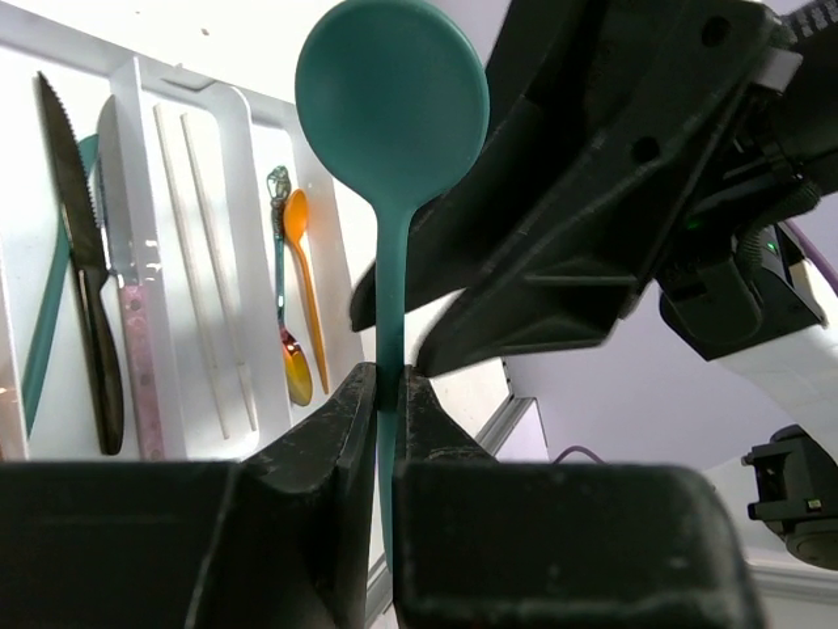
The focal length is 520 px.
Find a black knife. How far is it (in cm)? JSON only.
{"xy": [76, 206], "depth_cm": 29.2}
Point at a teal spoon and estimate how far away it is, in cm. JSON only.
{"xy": [390, 91], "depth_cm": 10.5}
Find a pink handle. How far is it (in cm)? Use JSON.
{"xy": [132, 295], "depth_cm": 31.3}
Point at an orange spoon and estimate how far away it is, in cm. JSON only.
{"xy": [295, 216], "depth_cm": 43.5}
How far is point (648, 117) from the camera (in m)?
0.135
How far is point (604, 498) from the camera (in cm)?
3.3
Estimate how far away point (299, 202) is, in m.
0.437
